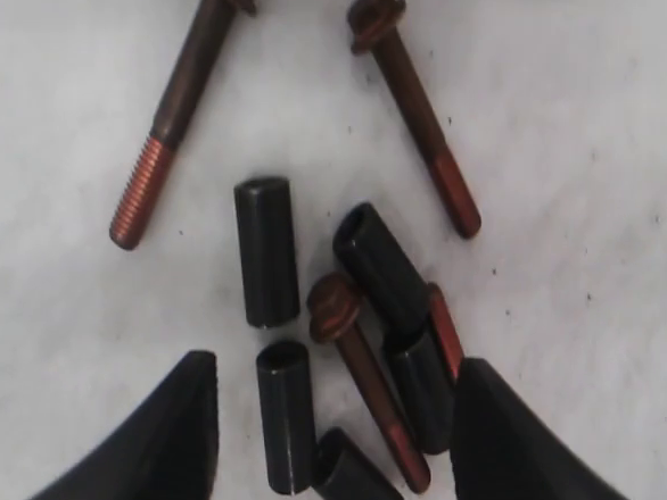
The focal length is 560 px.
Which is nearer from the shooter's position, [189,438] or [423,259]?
[189,438]

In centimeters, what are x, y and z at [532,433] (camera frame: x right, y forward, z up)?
(3.2, 9.2, -2.9)

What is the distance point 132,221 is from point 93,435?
6.2cm

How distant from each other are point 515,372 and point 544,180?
0.211 ft

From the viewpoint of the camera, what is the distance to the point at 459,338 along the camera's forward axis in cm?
17.8

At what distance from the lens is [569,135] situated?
0.169 m

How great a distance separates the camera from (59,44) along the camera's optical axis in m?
0.124

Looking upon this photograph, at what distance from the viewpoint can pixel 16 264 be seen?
0.136 m

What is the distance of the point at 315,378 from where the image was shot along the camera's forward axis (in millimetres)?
168

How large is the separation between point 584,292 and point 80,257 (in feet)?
0.501

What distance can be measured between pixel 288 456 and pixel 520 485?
87 millimetres

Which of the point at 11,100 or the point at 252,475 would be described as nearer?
the point at 11,100

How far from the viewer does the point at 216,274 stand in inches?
5.89

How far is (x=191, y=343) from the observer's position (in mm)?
153

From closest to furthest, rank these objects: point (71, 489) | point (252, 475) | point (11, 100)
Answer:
point (71, 489) → point (11, 100) → point (252, 475)

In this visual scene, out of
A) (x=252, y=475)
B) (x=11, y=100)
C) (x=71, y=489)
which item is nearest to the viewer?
(x=71, y=489)

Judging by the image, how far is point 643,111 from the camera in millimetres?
173

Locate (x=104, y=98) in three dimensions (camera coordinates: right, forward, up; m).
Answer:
(-0.053, 0.129, 0.035)

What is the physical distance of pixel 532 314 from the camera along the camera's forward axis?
184 mm

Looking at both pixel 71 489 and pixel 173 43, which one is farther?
pixel 173 43

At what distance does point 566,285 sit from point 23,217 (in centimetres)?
15.8

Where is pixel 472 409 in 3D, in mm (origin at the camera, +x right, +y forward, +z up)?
(26, 106, -30)

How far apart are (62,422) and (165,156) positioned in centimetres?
7.7
